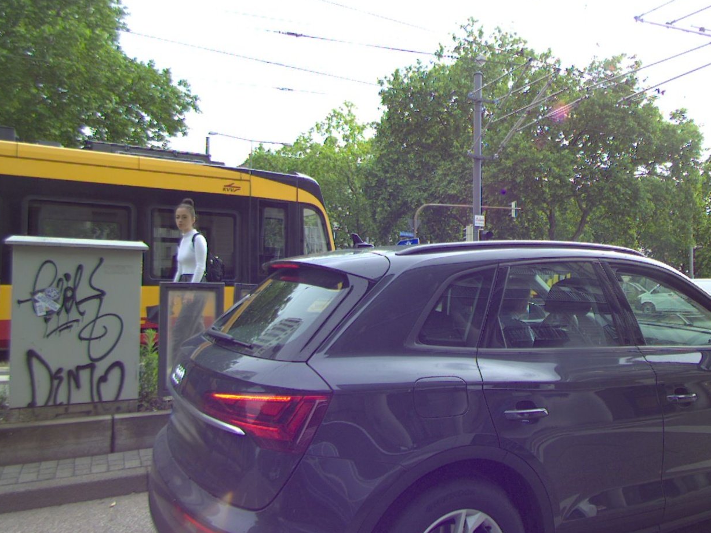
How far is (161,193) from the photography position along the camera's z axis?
33.6 ft

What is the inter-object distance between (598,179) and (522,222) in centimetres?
1738

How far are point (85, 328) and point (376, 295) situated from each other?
3003mm

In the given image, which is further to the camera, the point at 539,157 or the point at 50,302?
the point at 539,157

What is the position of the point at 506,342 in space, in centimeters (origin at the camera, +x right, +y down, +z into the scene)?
(95, 46, 348)

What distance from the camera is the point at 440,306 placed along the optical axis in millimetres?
2356

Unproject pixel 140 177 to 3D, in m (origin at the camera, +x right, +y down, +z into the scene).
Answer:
(-3.55, -1.43, 10.11)

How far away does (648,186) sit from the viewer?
3813 centimetres

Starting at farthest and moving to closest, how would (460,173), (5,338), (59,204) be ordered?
(460,173)
(59,204)
(5,338)

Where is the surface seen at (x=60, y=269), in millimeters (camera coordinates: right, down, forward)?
(-2064, 23, 4344)

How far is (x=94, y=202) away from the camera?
32.0 ft

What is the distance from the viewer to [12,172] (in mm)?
9429

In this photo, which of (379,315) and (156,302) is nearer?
(379,315)

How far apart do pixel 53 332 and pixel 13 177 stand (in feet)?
20.1

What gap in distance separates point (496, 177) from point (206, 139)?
60.8 ft

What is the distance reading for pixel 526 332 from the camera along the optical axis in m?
3.56

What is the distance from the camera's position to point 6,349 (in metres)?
4.20

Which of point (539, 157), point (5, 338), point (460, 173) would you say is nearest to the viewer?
point (5, 338)

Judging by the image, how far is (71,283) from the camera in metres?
4.38

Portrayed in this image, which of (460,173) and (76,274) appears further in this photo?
(460,173)

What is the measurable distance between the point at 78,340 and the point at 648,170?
46.1 meters

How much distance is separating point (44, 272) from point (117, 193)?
5.98m

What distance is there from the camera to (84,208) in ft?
39.2
